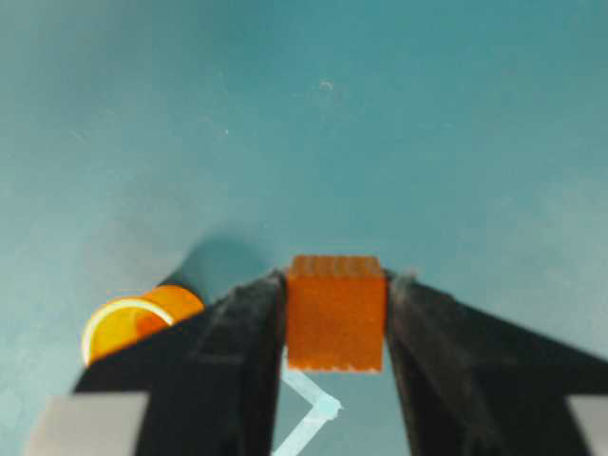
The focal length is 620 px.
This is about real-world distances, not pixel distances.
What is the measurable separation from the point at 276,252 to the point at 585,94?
0.537ft

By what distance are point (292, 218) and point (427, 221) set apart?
0.067 m

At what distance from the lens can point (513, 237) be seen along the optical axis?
299 millimetres

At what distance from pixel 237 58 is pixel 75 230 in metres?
0.128

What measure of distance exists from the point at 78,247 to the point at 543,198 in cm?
24.1

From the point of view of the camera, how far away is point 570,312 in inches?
11.92

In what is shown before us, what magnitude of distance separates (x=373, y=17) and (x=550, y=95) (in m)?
0.088

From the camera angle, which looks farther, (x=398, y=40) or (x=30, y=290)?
(x=30, y=290)

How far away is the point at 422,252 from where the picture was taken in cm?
30.7

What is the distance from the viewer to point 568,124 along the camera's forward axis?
28.3 centimetres

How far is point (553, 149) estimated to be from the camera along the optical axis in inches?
11.29

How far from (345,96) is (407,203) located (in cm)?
6.0

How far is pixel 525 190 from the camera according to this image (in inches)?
11.53

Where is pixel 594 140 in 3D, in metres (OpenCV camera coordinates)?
(0.135, -0.044, 0.283)

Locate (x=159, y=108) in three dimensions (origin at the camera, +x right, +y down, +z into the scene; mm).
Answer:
(-71, -65, 311)

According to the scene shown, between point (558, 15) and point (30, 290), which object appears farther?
point (30, 290)

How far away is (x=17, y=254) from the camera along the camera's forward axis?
34.3 centimetres

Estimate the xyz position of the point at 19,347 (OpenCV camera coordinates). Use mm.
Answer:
(-162, 64, 357)

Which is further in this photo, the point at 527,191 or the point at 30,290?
the point at 30,290

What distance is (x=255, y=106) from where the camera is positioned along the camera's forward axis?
303 millimetres

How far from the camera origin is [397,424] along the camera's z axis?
33.0 centimetres
